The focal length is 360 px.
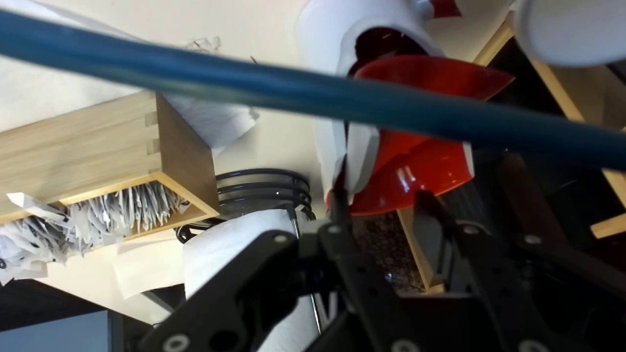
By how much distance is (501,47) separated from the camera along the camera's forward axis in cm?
26.3

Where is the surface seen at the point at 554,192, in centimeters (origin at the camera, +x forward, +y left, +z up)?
(26.3, -17.5, -1.1)

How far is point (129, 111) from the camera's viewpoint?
224mm

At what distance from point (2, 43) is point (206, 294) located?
0.07 metres

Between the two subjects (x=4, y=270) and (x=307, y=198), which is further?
(x=307, y=198)

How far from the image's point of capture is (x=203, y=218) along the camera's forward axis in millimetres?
284

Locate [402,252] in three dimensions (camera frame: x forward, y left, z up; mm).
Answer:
(441, -106, -92)

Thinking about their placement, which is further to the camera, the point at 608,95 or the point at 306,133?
the point at 306,133

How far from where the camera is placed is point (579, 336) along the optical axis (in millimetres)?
103

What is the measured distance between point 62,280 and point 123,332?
4747mm

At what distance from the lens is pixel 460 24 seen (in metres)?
0.25

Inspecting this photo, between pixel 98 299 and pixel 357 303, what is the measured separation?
2.570ft

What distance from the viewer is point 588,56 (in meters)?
0.10

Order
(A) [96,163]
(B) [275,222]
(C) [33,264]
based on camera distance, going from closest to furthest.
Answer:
(A) [96,163]
(C) [33,264]
(B) [275,222]

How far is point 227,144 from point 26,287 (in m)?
4.16

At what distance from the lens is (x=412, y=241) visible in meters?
0.43

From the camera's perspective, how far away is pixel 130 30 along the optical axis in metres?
0.19
